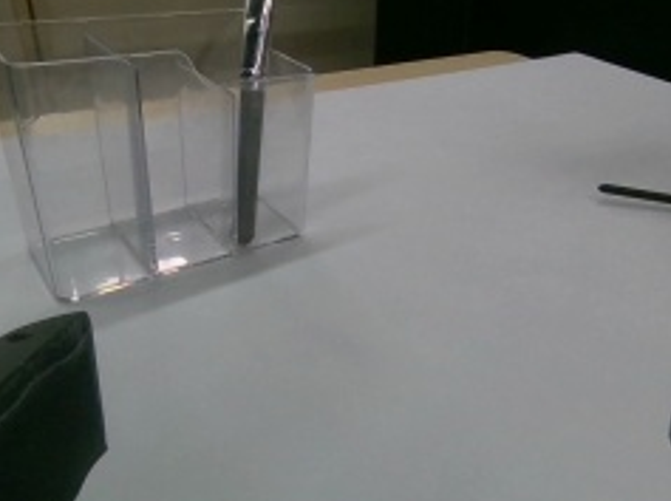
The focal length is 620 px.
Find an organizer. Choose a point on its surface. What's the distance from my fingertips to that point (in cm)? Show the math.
Where the fingertips would meet: at (378, 334), depth: about 11.4 cm
Organizer: at (123, 94), depth: about 22.9 cm
Forward = object depth - fingertip depth = 22.9 - 11.4 = 11.5 cm
Right of the fingertips: about -8.6 cm
Down from the fingertips: about -8.2 cm
Total distance = sqrt(forward^2 + right^2 + down^2) = sqrt(11.5^2 + (-8.6)^2 + (-8.2)^2) = 16.5 cm
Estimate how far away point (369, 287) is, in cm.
29.2
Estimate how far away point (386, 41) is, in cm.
145.5
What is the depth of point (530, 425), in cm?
22.6
